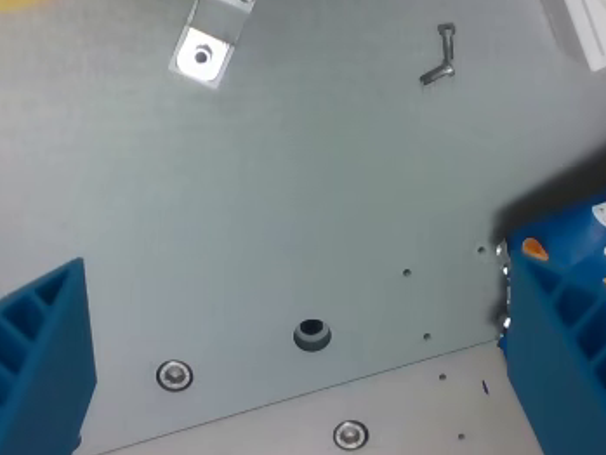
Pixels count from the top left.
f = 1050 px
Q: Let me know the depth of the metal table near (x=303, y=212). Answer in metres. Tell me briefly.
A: 0.486m.
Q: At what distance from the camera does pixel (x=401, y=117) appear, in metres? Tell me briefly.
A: About 0.469m from the camera.
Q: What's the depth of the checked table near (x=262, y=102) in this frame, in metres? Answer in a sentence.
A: I can't find the checked table in this picture.
